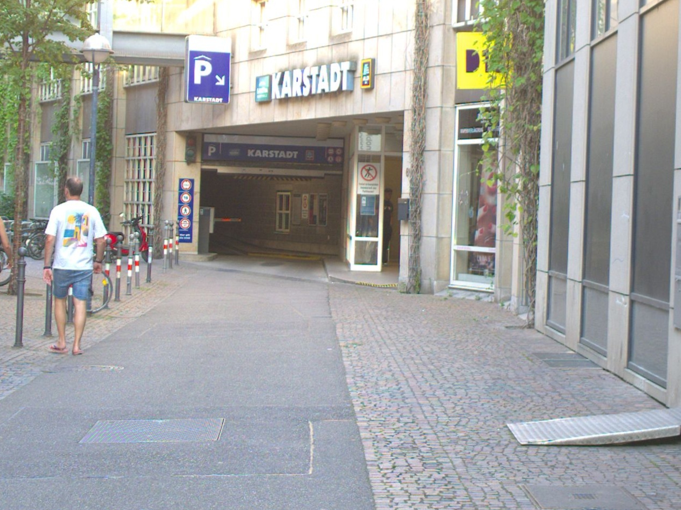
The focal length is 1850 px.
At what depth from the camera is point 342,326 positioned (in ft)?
74.9

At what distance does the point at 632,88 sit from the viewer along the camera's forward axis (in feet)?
55.0

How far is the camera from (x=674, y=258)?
47.9ft

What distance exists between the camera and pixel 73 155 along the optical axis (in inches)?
2226

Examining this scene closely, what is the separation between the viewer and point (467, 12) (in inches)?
1260

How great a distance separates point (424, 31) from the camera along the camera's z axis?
110ft

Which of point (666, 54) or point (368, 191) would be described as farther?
point (368, 191)

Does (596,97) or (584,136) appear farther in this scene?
(584,136)

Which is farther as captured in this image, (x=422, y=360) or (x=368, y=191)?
(x=368, y=191)

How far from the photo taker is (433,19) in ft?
107

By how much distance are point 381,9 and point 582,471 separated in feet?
82.8

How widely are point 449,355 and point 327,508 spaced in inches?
365

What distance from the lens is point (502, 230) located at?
31.2m

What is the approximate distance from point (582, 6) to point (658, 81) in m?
6.70

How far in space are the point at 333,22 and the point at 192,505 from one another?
2870 cm

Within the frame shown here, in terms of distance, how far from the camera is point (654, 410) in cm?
1369

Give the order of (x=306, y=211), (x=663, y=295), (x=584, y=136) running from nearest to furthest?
1. (x=663, y=295)
2. (x=584, y=136)
3. (x=306, y=211)

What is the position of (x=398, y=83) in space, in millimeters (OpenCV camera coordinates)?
(1068, -3155, 34382)

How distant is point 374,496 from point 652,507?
4.66ft

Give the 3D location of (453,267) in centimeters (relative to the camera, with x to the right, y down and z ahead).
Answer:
(195, 21, 3212)

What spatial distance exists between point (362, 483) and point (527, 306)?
17.2m

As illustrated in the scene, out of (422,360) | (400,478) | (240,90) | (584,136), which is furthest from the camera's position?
(240,90)

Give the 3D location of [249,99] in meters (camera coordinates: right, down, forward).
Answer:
(-2.07, -3.54, 42.24)
